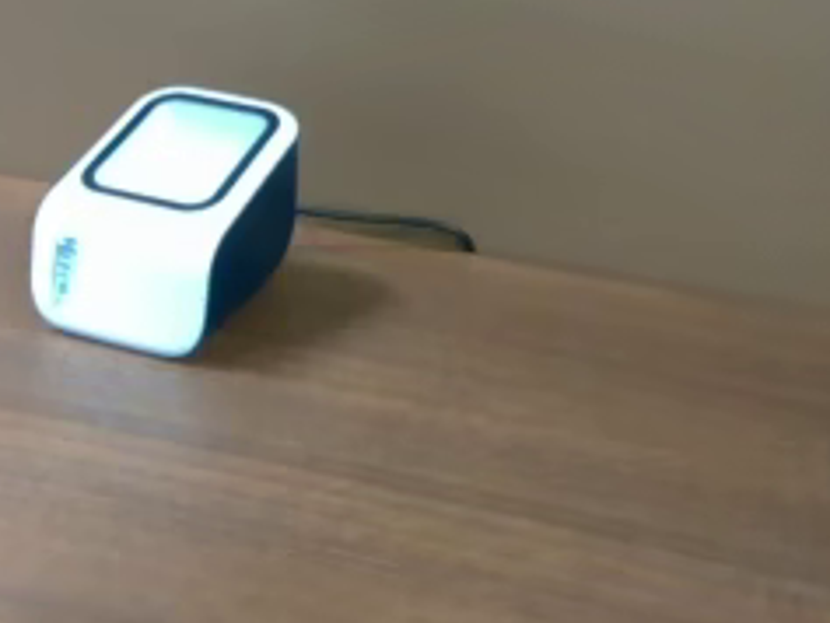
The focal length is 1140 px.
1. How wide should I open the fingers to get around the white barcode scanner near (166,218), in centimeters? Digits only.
10.9
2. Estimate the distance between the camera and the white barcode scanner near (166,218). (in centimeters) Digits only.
49.5
